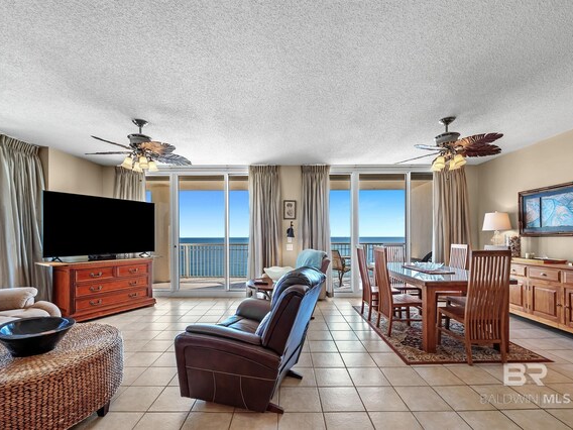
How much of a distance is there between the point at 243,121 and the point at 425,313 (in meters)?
2.98

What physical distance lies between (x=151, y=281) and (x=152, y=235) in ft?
2.73

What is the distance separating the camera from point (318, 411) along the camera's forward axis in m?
2.05

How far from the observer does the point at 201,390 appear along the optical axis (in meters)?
2.04

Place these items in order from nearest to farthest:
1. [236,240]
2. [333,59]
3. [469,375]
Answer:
[333,59] < [469,375] < [236,240]

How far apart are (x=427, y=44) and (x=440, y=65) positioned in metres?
0.33

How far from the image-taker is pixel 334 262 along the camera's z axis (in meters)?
6.15

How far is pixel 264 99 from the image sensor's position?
2.76 m

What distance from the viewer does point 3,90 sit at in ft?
8.17

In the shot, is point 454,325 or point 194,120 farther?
point 454,325

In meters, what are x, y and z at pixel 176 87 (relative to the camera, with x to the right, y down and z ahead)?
(-0.99, -1.15, 2.50)

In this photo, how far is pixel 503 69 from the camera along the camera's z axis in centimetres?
227

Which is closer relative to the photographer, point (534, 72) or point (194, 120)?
point (534, 72)

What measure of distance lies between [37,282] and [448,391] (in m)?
5.29

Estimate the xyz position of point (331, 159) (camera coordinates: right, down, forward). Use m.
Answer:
(0.82, -1.02, 5.18)

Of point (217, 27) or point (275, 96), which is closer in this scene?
point (217, 27)

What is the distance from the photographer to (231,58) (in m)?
2.09

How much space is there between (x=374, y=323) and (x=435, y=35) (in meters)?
3.43

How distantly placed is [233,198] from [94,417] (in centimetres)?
418

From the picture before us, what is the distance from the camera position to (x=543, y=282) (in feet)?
12.0

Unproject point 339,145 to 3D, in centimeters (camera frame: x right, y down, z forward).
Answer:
(81, -106, 432)

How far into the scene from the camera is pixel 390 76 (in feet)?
7.73

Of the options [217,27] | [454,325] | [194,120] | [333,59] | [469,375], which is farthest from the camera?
[454,325]
